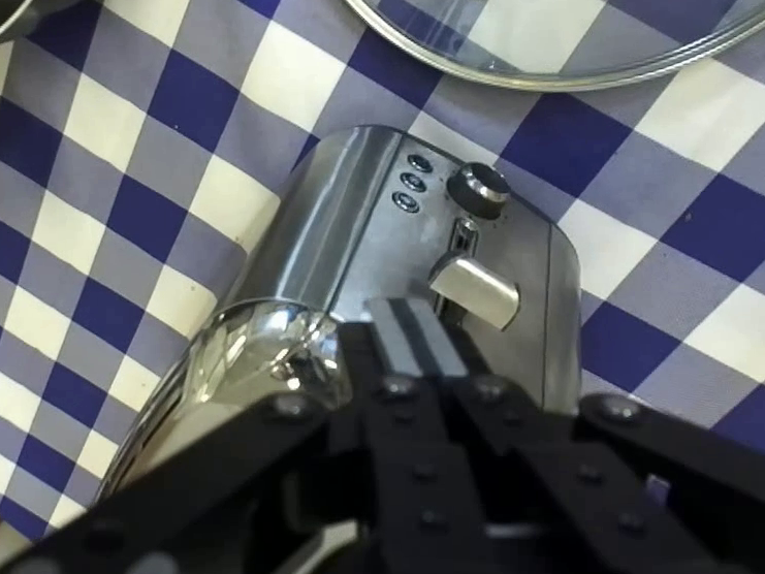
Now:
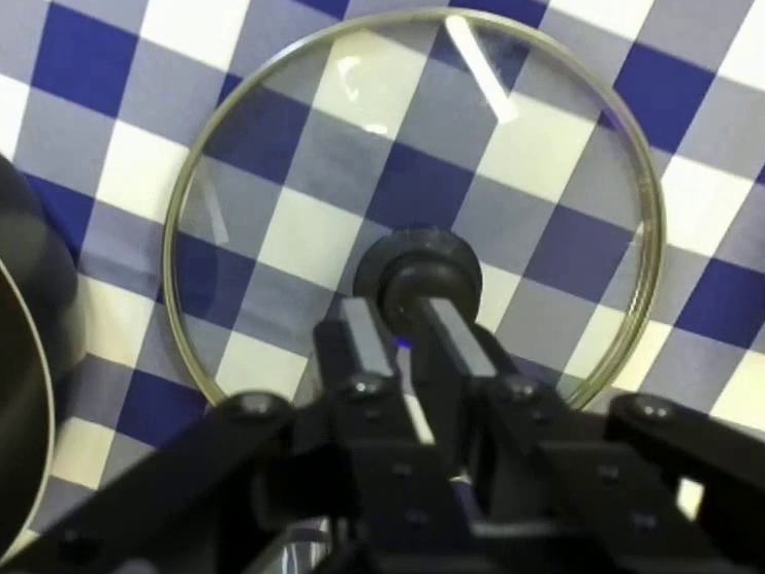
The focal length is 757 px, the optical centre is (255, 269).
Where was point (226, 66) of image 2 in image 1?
out of view
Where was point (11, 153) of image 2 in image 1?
out of view
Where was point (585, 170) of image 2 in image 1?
out of view
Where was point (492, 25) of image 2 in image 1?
out of view
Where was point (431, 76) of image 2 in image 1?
out of view
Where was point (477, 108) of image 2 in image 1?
out of view
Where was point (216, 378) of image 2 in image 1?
out of view
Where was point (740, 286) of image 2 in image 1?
out of view
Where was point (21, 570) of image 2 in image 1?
on the gripper
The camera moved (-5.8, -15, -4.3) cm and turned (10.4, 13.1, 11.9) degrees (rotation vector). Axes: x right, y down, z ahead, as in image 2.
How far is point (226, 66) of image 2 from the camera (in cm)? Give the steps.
In image 1: out of view, so can't triangulate
Depth ≈ 36.2 cm
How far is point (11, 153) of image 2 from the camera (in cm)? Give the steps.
In image 1: out of view, so can't triangulate
Depth ≈ 37.9 cm
